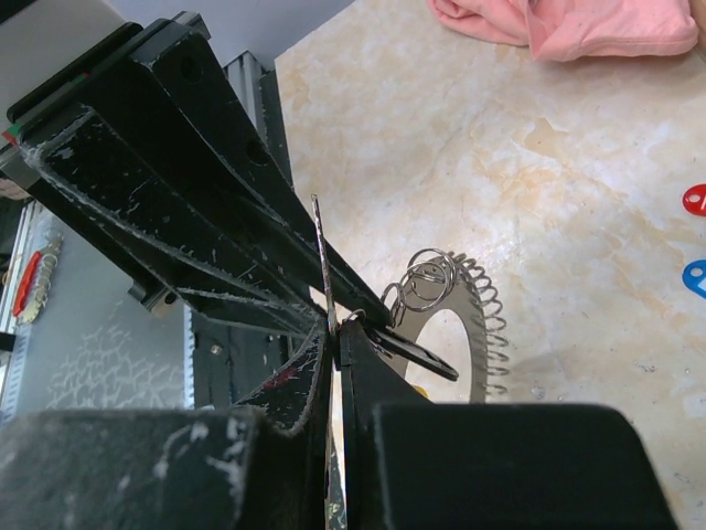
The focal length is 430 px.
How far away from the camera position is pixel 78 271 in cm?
65.2

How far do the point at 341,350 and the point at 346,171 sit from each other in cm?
36.3

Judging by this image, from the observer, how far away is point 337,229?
0.431 m

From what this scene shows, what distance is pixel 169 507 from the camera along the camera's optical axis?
29 millimetres

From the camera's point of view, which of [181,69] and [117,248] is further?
[117,248]

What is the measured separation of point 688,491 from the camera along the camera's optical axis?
0.236 metres

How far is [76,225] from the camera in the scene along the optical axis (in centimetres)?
15.1

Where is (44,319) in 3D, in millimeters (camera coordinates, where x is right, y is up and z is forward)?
(-471, -78, 653)

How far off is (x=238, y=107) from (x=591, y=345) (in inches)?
10.34

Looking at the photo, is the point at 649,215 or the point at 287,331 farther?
the point at 649,215

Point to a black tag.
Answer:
[416, 351]

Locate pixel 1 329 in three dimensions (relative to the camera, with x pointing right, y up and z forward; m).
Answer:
(-0.583, -0.101, 0.709)

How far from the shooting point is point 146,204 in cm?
13.0

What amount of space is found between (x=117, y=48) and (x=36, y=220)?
2.772ft

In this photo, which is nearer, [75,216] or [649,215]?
[75,216]

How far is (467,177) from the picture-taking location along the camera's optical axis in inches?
14.80

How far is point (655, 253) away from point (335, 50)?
1.394ft

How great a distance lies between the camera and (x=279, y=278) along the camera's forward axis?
15.1 centimetres
